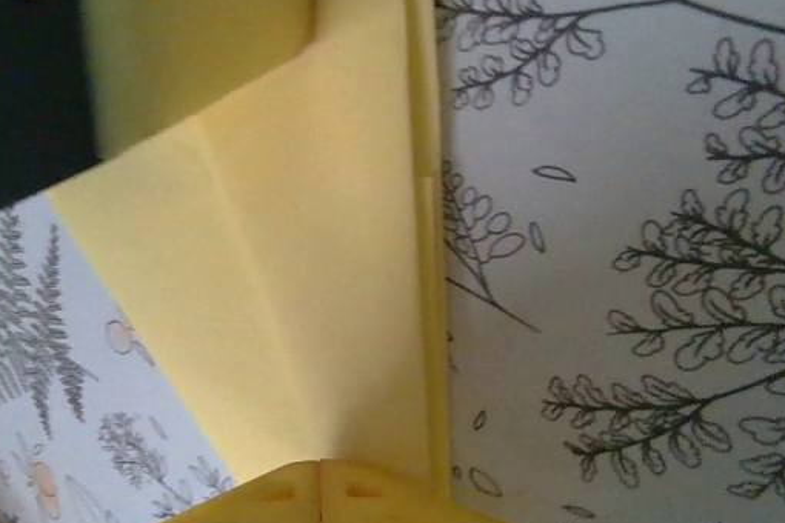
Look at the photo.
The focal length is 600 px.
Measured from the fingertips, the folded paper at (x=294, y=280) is 33 millimetres away.
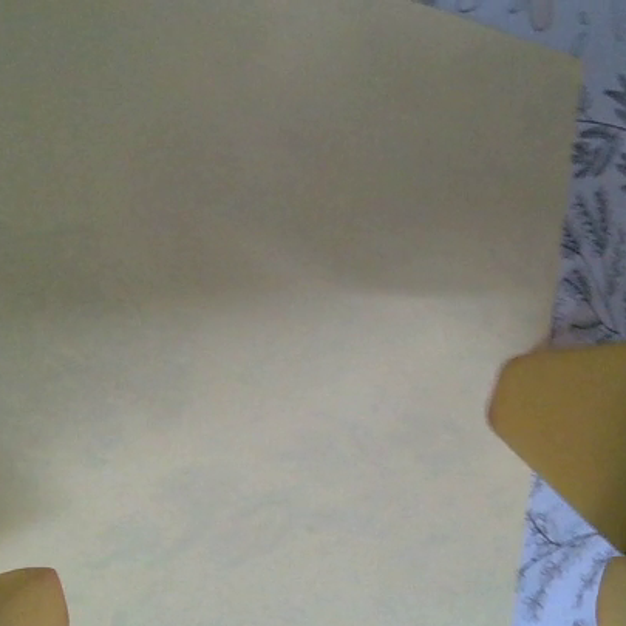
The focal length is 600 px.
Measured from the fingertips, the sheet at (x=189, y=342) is 54 millimetres away.
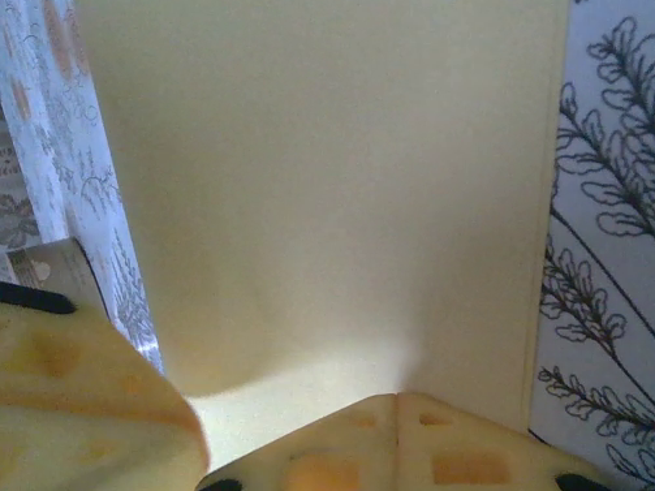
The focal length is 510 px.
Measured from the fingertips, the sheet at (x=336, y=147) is 50 millimetres away.
